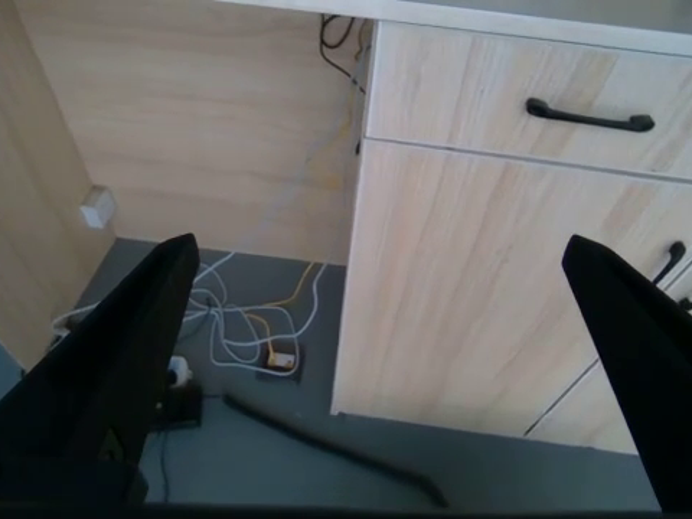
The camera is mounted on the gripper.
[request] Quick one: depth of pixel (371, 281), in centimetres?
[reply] 74.3 centimetres
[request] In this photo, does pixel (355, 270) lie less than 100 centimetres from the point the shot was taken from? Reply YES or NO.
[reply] YES
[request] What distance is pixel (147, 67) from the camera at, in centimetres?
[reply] 104.2 centimetres
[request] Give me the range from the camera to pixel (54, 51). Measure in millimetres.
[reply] 1041 millimetres
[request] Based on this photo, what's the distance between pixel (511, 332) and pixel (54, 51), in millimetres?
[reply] 1079 millimetres
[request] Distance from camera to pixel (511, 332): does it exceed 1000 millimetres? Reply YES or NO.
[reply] NO
